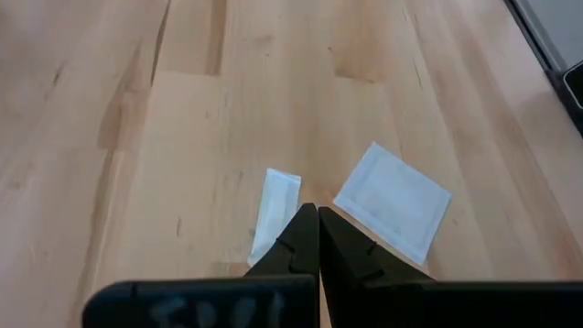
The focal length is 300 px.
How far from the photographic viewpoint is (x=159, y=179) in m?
0.17

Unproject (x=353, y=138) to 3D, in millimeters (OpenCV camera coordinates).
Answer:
(44, -18, 210)

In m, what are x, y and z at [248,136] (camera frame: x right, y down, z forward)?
(-0.028, -0.017, 0.193)

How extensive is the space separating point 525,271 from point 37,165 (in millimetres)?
298

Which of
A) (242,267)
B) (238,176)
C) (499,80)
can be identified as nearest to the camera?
(242,267)

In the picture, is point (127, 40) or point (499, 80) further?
point (499, 80)

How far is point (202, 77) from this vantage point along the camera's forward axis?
0.21 meters

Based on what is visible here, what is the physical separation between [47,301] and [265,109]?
15.4 cm

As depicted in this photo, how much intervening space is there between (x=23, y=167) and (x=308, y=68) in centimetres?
19.0

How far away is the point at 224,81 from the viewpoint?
21.0 cm

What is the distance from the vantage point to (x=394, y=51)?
263mm

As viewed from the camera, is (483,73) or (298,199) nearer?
(298,199)

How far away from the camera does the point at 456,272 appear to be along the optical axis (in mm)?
178

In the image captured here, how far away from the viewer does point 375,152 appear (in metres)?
0.21

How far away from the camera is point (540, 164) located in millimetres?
235

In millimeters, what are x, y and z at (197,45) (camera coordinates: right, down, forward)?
(-70, -88, 220)

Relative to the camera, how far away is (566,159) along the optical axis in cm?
24.3

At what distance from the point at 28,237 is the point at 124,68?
0.378ft

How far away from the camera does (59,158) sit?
0.533 feet

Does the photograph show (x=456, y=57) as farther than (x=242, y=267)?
Yes

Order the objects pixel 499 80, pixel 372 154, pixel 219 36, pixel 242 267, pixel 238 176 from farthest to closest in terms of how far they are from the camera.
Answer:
pixel 499 80, pixel 219 36, pixel 372 154, pixel 238 176, pixel 242 267

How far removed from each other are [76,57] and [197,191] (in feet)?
0.41

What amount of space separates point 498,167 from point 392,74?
11.0 centimetres
